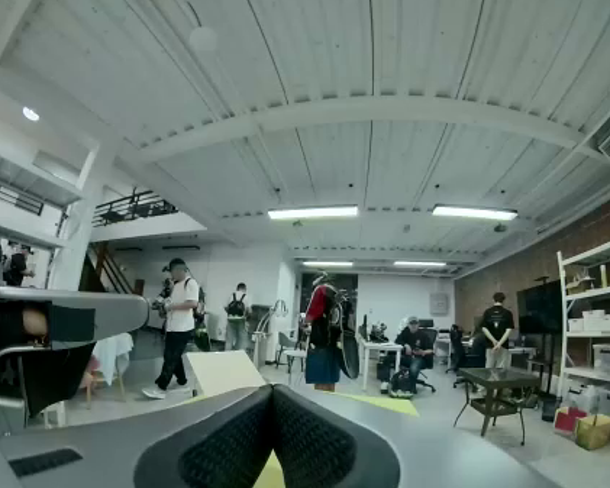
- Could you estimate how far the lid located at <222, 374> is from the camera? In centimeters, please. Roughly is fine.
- 59 cm
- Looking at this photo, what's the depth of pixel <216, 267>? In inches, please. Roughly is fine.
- 194 in
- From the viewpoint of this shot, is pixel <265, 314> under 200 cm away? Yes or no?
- No
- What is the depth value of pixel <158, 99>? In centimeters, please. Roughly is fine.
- 166 cm
